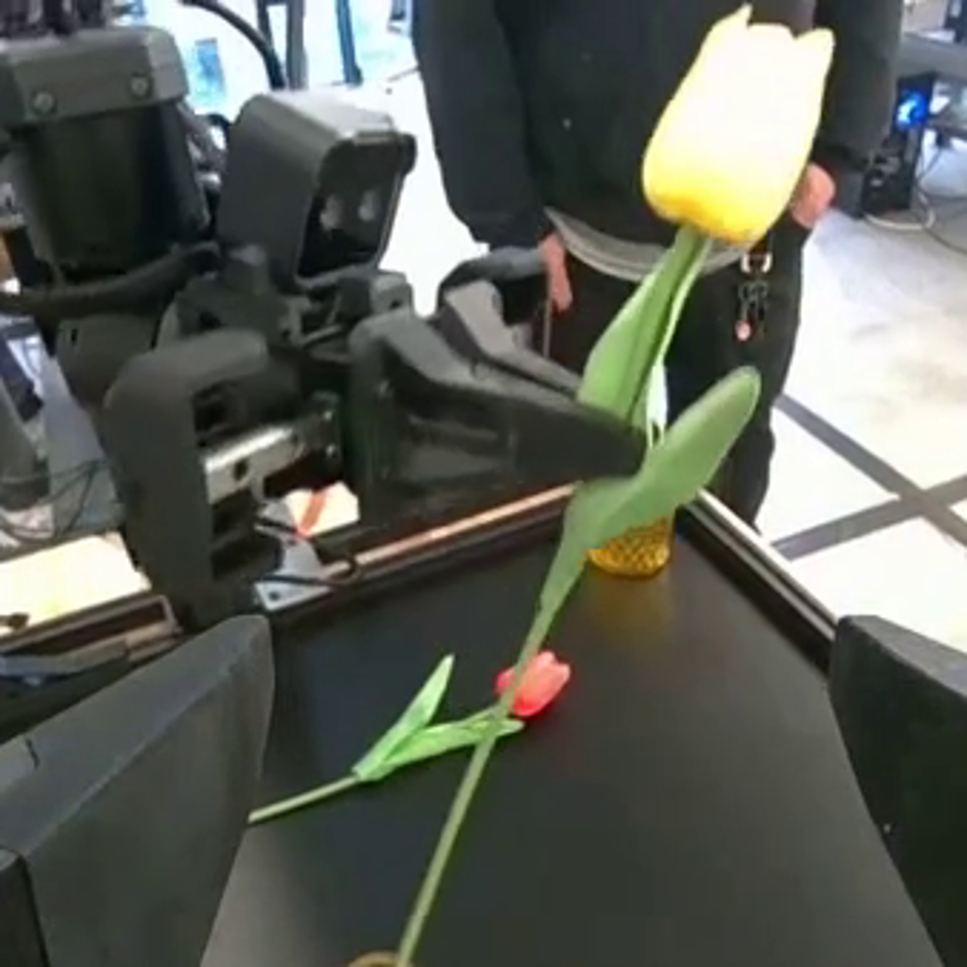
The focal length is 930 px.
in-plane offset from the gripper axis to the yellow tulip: Right: 4.3 centimetres and up: 6.2 centimetres.
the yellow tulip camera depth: 19.8 centimetres.
